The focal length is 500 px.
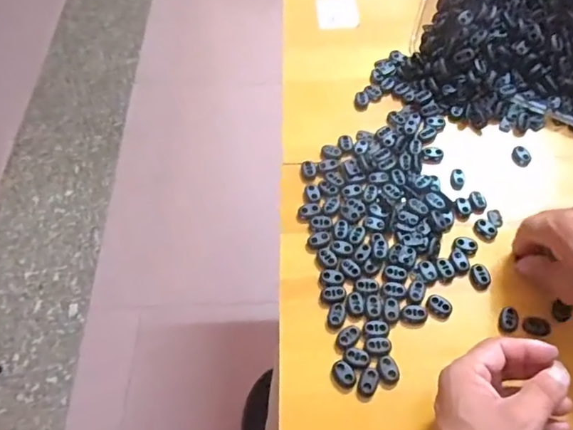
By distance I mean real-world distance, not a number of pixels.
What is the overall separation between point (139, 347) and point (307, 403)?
0.591 meters

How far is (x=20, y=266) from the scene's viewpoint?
1.014 metres

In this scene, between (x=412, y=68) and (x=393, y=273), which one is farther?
(x=412, y=68)

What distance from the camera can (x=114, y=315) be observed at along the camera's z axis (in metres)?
0.937

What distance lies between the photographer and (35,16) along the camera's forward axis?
1693 millimetres

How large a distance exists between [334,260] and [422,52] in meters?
0.265

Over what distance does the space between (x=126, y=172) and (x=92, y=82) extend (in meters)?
0.288

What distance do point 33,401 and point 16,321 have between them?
0.552 feet

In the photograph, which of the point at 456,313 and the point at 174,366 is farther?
the point at 174,366

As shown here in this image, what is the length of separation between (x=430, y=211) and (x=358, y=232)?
7.0cm

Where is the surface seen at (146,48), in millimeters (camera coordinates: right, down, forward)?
(-362, -434, 1345)

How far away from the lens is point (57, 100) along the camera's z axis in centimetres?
129.6

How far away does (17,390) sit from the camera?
2.945 feet

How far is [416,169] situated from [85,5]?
125.6 centimetres

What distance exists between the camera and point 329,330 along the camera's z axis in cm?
41.7

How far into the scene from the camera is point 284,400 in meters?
0.385

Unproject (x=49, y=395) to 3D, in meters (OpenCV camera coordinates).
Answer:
(-0.400, 0.308, 0.886)

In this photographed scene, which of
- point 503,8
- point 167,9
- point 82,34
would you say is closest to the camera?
point 503,8

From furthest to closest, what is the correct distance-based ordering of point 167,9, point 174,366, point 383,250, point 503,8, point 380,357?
point 167,9, point 174,366, point 503,8, point 383,250, point 380,357

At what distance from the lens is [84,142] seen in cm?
118.8

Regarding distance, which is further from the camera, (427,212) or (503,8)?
(503,8)

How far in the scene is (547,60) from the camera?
524 mm

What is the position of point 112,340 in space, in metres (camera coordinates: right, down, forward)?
(-0.305, 0.224, 0.916)
